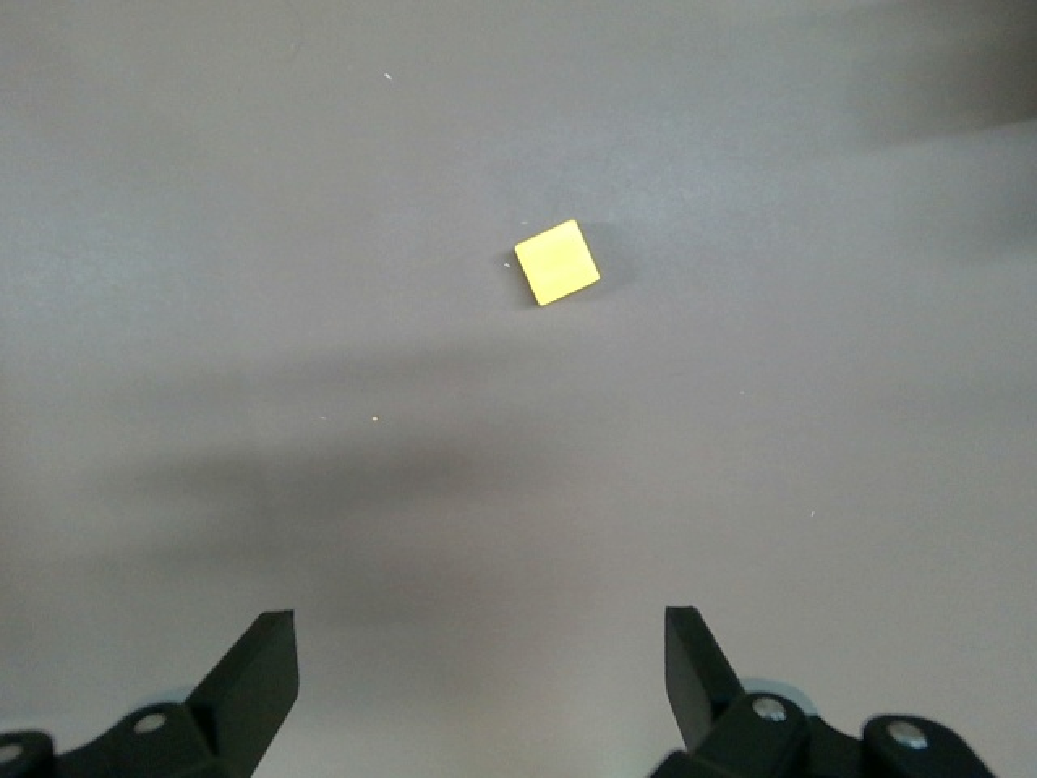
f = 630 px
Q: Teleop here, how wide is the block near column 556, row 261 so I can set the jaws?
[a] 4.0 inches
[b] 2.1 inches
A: [b]
